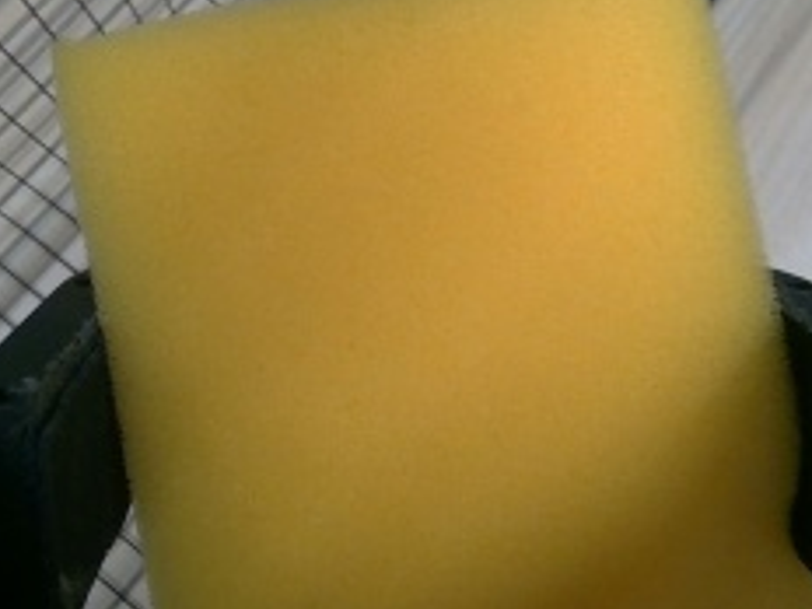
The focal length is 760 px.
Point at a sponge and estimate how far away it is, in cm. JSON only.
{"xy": [428, 341], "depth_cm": 7.3}
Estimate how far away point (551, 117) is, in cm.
7.3
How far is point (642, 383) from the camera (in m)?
0.074
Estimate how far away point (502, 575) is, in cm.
7.4
